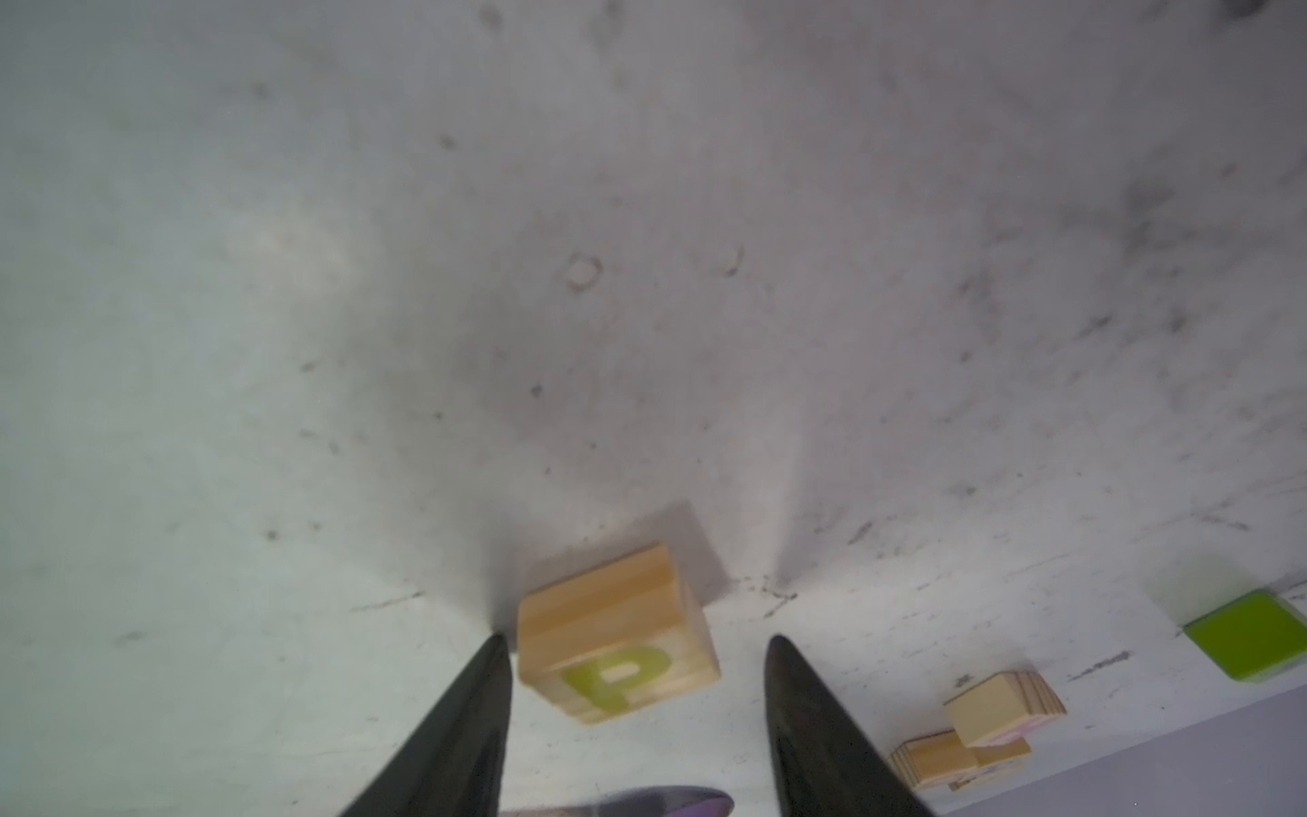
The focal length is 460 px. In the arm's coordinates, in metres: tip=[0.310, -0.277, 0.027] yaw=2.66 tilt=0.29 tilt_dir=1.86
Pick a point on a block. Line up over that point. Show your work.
Block: pixel (615, 642)
Where the gripper would land: (643, 662)
Offset right in the picture ≈ -0.006 m
Offset up in the picture ≈ 0.023 m
Picture right, in the arm's axes = (cos(yaw), sin(yaw)) = (cos(2.66), sin(2.66)) = (-0.886, 0.463)
Picture up, in the arm's axes = (-sin(yaw), cos(yaw)) = (-0.463, -0.886)
Move = offset right × picture right + offset up × picture up = -0.006 × (-0.886, 0.463) + 0.023 × (-0.463, -0.886) = (-0.005, -0.023) m
Target = tip + move = (0.310, -0.277) + (-0.005, -0.023) = (0.305, -0.300) m
Length of the move = √((-0.005)² + (-0.023)²) = 0.024 m
Lined up already (within 0.02 m)? 0.024 ≥ 0.02, so no
